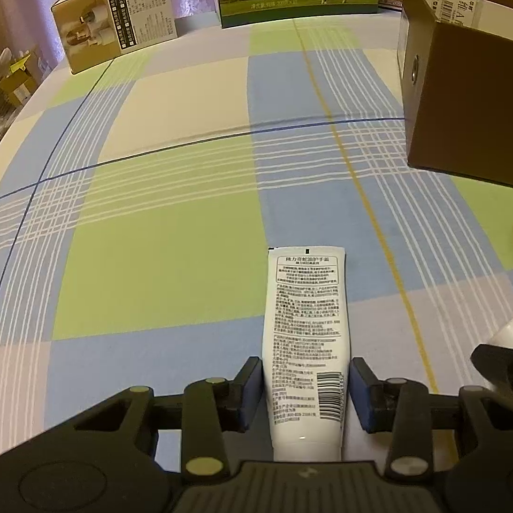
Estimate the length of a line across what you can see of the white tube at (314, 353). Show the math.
Physical size ≈ 4.1 cm
Endpoints: (263, 353), (349, 353)
Size in pixels = 349 - 263 = 86 px
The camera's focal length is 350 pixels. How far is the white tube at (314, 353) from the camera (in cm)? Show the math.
Depth = focal length * physical size / size in pixels = 350 * 4.1 / 86 = 16.7 cm
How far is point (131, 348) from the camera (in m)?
0.179
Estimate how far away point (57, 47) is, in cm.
95.2
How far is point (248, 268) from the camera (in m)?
0.207
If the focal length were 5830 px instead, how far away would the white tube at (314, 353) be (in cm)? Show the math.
Depth = focal length * physical size / size in pixels = 5830 * 4.1 / 86 = 277.9 cm
